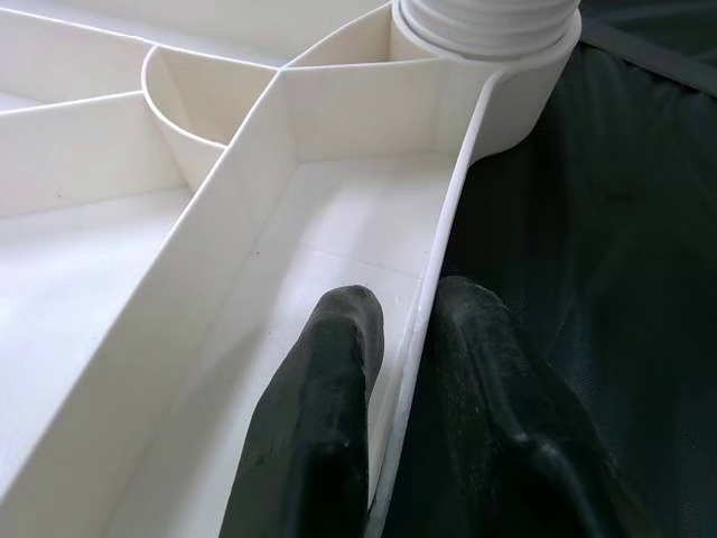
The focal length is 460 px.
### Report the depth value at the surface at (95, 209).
6.7 inches.

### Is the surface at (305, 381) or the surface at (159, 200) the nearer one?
The surface at (305, 381).

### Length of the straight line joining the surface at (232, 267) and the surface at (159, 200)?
2.1 inches.

